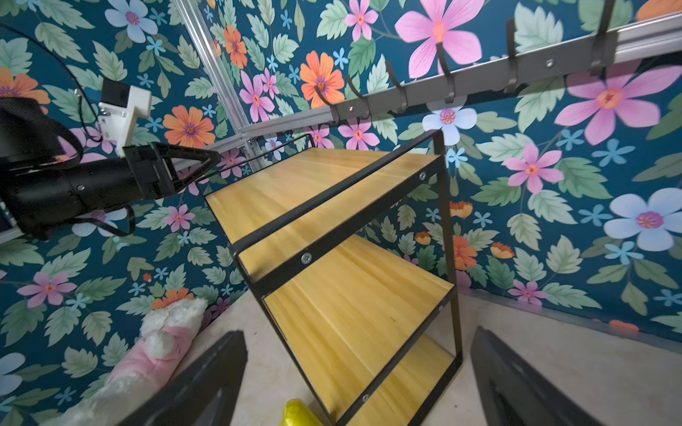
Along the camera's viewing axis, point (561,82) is 309 mm out.
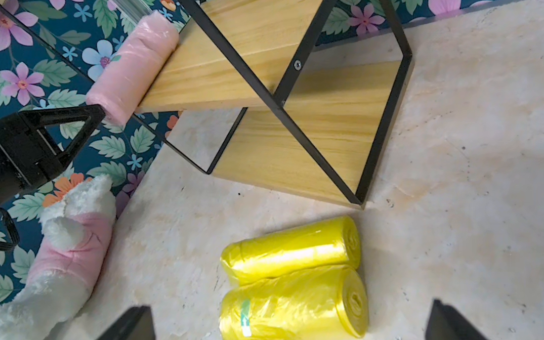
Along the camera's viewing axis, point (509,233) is 277 mm out.
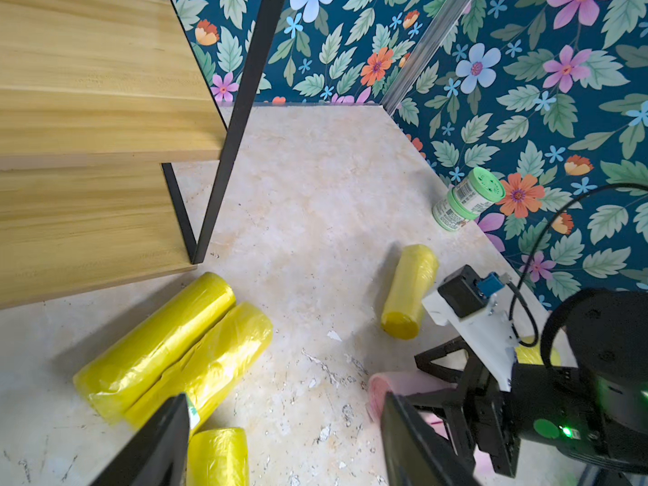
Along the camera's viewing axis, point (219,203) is 268 mm out.
